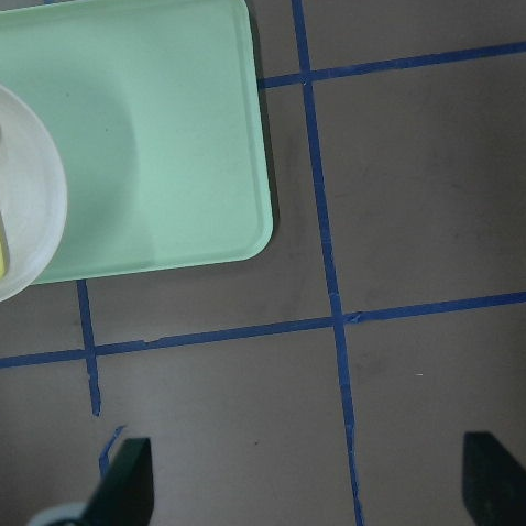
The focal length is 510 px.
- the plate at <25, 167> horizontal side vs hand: Left.
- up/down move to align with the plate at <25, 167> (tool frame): Up 11.6 cm.
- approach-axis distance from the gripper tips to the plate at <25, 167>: 35.2 cm.
